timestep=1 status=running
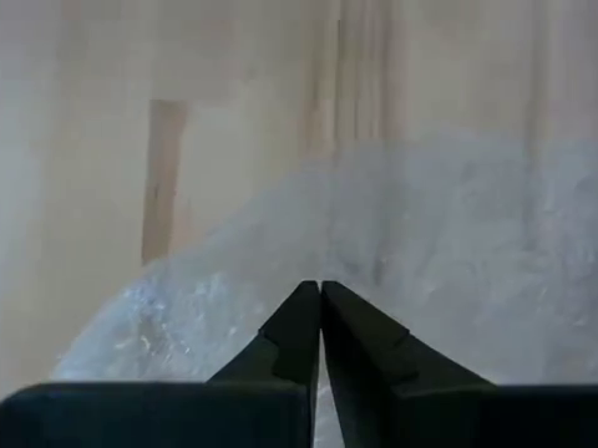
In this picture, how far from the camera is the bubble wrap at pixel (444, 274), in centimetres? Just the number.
23.1
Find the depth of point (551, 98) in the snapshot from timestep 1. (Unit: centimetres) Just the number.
24.8
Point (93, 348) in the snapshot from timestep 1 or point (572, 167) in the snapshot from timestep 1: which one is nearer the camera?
point (93, 348) in the snapshot from timestep 1
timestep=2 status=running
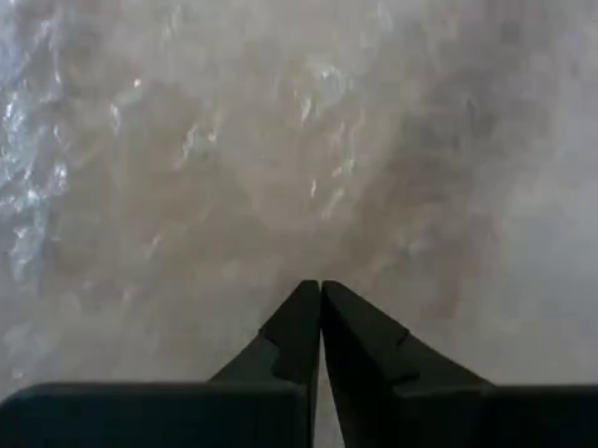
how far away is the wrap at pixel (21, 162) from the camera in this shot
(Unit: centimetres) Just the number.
9.0
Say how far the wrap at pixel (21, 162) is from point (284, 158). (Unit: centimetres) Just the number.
6.2
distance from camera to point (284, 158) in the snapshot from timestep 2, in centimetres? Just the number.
10.6
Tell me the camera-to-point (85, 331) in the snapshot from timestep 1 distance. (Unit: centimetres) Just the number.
19.3
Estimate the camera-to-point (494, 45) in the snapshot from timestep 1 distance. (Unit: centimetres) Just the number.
24.3
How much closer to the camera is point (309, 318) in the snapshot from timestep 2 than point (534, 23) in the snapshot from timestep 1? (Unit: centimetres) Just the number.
16.8
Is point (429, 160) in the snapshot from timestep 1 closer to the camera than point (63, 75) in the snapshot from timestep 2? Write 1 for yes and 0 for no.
0
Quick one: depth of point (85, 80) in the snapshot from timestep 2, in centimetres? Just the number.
9.0
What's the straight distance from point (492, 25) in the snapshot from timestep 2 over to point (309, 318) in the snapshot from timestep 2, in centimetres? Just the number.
9.7
